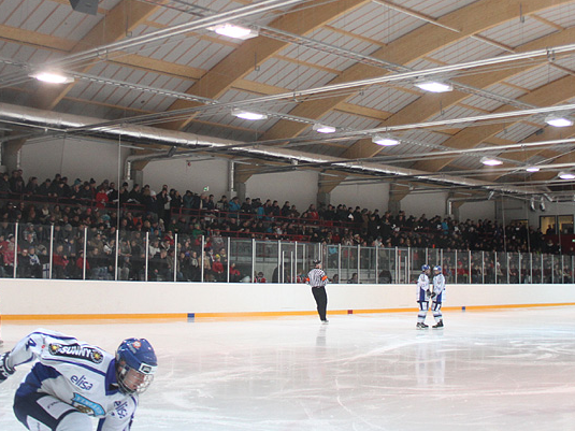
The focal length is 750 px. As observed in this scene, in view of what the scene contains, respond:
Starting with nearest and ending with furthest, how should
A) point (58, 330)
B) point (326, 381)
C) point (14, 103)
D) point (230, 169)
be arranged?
point (326, 381), point (58, 330), point (14, 103), point (230, 169)

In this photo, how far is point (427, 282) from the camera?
1618 cm

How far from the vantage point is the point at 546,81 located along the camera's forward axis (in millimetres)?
25365

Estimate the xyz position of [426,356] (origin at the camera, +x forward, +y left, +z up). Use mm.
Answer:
(10741, -1948, -1986)

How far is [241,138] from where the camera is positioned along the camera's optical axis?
25.8m

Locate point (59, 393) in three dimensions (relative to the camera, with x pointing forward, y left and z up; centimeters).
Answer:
(346, 107, -84)

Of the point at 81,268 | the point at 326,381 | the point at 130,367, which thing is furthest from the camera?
the point at 81,268

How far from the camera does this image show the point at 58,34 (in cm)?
1667

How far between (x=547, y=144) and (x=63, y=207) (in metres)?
16.0

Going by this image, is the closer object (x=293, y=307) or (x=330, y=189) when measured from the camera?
(x=293, y=307)

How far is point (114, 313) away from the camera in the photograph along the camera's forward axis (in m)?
15.9

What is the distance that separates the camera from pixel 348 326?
16398 mm

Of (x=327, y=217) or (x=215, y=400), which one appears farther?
(x=327, y=217)

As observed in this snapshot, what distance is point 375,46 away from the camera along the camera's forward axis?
20515 millimetres

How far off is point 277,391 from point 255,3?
7378mm

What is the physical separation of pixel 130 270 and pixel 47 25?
5.76 m

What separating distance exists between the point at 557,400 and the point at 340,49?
11.5 metres

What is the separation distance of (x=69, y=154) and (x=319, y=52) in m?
8.46

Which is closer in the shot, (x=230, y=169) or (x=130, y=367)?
(x=130, y=367)

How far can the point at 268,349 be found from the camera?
10997mm

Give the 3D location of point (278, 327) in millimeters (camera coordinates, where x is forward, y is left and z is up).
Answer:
(15677, 188, -2334)

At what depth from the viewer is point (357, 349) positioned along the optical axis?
11.4m

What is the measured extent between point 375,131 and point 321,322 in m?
6.99
